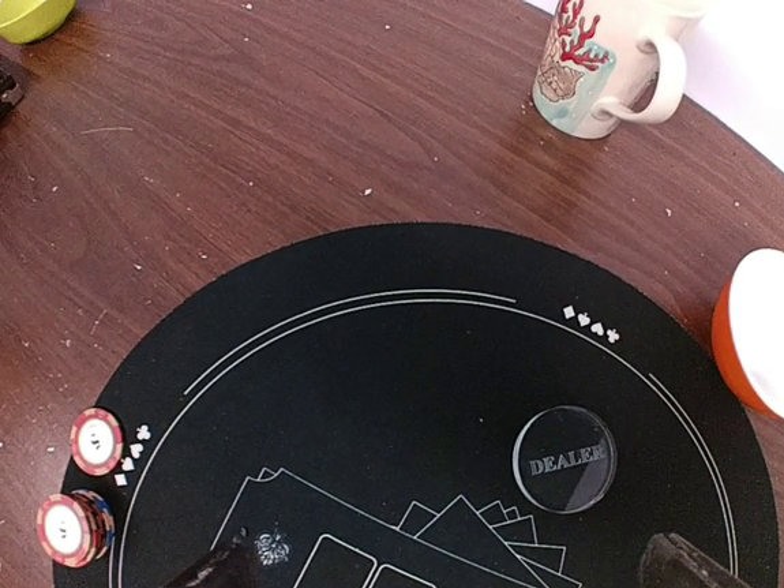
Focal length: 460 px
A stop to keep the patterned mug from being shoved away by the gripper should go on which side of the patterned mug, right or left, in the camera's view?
right
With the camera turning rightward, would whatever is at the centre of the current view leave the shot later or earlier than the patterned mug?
earlier
